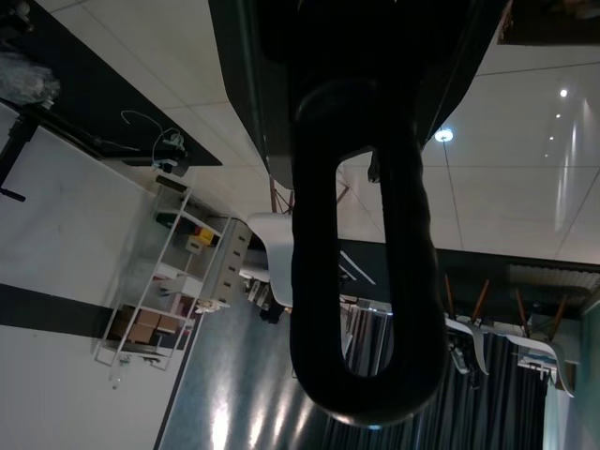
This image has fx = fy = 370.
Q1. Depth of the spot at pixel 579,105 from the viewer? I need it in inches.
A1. I'd say 43.7 inches.

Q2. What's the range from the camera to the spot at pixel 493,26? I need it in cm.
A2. It's about 6.5 centimetres away.

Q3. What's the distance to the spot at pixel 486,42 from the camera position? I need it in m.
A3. Depth: 0.067 metres.

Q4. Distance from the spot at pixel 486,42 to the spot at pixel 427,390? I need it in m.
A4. About 0.062 metres, straight-line.

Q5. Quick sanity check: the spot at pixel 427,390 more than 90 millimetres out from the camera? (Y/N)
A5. N.

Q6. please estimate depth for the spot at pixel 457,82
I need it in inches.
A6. Roughly 2.8 inches from the viewpoint.

